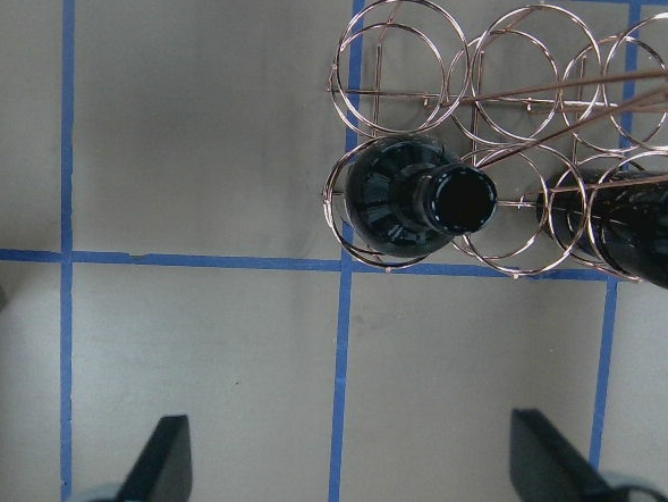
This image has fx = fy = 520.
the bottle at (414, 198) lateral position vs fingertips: 3.5 cm right
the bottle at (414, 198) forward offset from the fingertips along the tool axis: 7.8 cm
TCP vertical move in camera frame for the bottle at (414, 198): up
